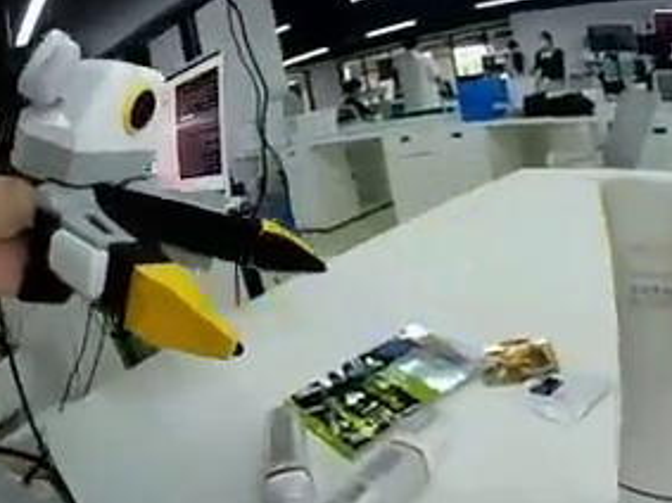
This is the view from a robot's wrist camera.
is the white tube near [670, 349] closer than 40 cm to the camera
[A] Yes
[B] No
A
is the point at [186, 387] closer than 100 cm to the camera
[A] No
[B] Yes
B
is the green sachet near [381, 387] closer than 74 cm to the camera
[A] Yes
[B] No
A
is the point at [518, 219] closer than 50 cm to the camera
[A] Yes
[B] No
B
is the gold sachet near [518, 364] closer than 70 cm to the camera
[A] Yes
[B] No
A
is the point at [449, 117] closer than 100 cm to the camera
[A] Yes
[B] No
B
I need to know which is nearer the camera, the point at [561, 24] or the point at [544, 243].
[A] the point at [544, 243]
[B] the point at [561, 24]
A
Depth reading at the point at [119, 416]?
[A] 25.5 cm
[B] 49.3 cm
B
